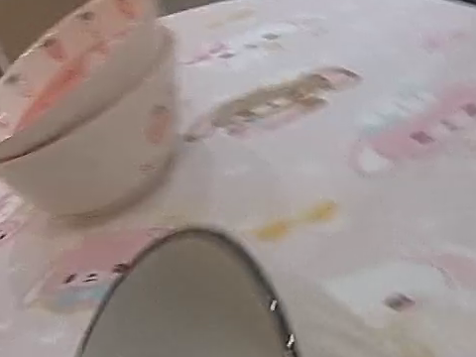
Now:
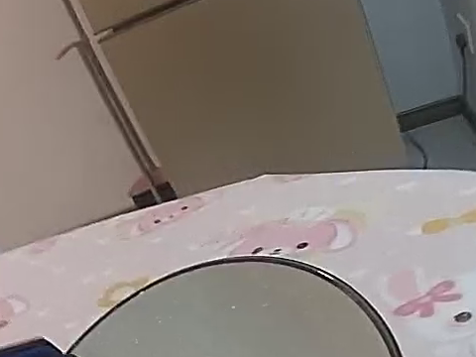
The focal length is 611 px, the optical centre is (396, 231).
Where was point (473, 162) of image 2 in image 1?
hidden
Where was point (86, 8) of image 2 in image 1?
out of view
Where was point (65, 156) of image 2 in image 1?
out of view
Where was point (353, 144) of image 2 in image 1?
hidden
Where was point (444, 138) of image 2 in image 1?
hidden
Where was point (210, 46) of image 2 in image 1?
out of view
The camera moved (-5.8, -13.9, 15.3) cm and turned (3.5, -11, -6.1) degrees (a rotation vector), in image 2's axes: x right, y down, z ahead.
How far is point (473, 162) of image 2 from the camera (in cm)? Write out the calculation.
In image 1: hidden, so can't triangulate
Depth ≈ 166.8 cm
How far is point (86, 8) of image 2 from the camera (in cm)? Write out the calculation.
In image 1: out of view, so can't triangulate
Depth ≈ 103.0 cm
